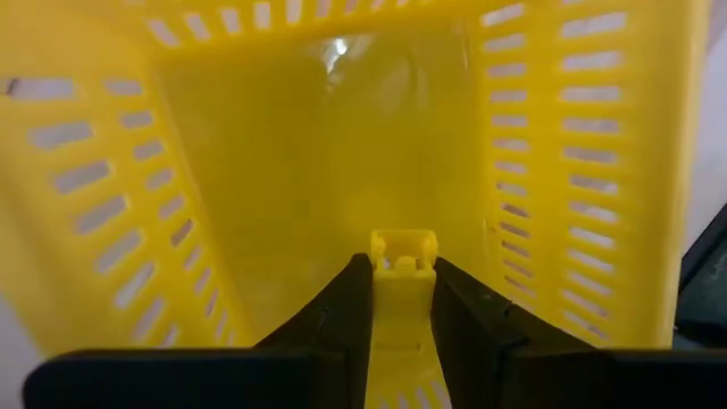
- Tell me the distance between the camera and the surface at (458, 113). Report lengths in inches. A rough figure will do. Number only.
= 5
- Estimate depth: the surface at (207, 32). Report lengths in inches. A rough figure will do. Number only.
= 4
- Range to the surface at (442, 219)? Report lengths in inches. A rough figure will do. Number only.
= 6
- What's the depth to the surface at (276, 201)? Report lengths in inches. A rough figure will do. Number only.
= 5
